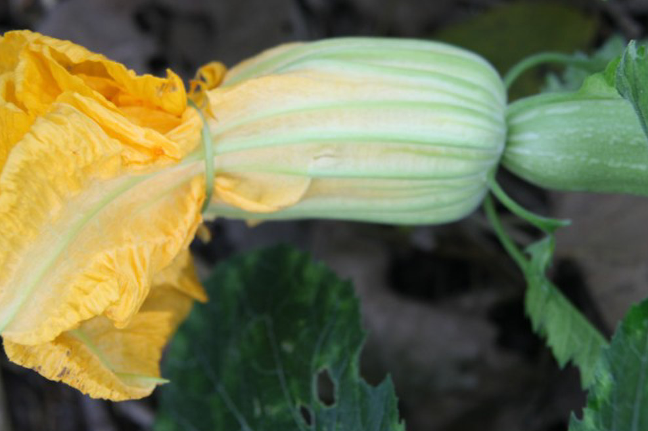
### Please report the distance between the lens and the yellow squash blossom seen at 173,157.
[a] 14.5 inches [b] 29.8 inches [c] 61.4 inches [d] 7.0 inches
a

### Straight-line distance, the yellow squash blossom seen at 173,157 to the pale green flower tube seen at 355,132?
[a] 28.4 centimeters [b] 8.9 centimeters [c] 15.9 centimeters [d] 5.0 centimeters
d

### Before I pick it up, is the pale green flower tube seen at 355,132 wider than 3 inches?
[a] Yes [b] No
b

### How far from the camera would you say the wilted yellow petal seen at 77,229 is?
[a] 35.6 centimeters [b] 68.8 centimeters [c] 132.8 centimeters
a

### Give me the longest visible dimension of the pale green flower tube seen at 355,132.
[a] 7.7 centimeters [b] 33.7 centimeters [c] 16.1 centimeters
a

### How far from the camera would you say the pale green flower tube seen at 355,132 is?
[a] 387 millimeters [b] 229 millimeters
a

